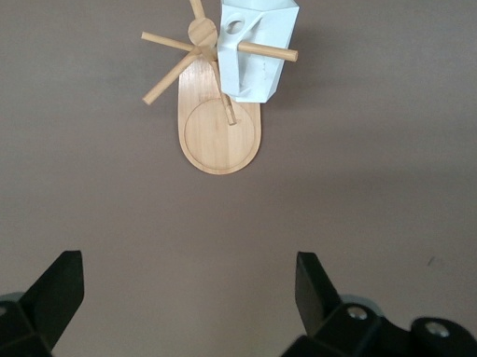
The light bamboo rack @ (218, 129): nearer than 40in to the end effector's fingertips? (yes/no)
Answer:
Yes.
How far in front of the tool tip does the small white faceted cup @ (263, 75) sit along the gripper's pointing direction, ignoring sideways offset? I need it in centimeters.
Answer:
21.6cm.
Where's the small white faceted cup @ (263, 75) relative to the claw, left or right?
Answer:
Right.
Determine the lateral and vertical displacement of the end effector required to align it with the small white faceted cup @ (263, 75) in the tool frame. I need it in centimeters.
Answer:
6.3cm right, 10.7cm up.
